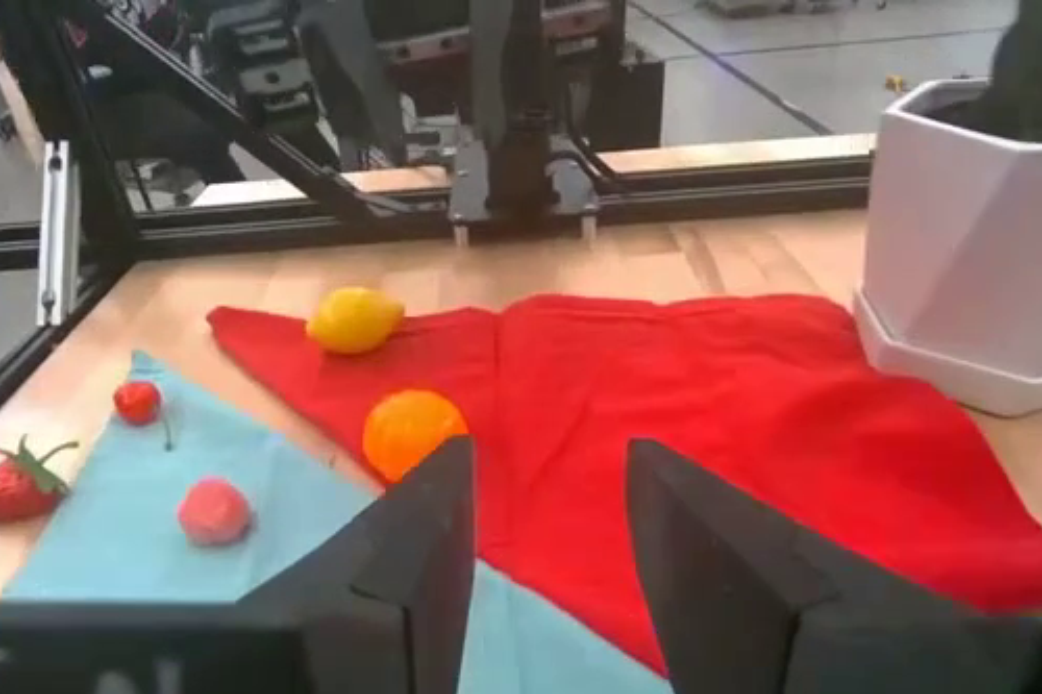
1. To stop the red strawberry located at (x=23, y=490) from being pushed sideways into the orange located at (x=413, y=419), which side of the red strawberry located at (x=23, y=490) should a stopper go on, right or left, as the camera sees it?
Right
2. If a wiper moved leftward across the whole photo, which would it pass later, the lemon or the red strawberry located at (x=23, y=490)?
The red strawberry
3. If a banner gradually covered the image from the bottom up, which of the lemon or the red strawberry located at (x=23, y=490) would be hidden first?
The red strawberry
